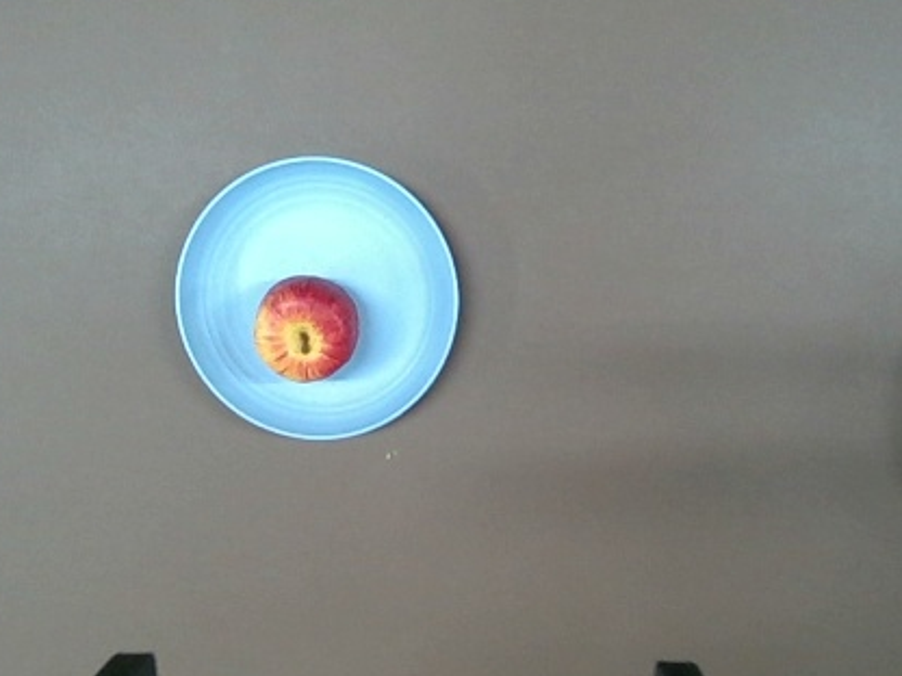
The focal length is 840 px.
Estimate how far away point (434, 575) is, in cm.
65.1
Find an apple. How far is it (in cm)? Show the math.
Location: (306, 317)
Edges: (296, 381), (316, 279)
Size in the image = sqrt((316 - 296)^2 + (381 - 279)^2) = 104 px
Actual size ≈ 6.9 cm
Depth = focal length * actual size / size in the image = 840 * 6.9 / 104 = 55.7 cm
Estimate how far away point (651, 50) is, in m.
0.59
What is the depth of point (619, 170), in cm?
60.1
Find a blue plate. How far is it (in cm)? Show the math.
Location: (311, 215)
Edges: (176, 297), (458, 297)
Size in the image = 458 - 176 = 282 px
Actual size ≈ 19.9 cm
Depth = focal length * actual size / size in the image = 840 * 19.9 / 282 = 59.3 cm
